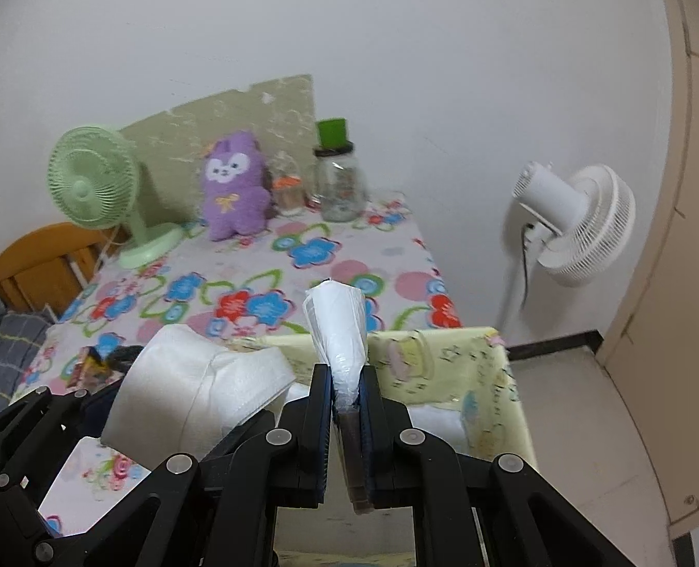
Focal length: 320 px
Prompt: Is the spot at pixel (518, 364) set back farther from the camera than the spot at pixel (165, 152)?
Response: Yes

Prompt: Order the spot at pixel (344, 90) and the spot at pixel (155, 319) by distance to the camera: which is closest? Answer in a sentence.
Response: That's the spot at pixel (155, 319).

Prompt: What's the z-distance of the spot at pixel (362, 552) from the camera? I need it in m. A rough figure will do. Answer in a sentence.
Response: That's 0.16 m.

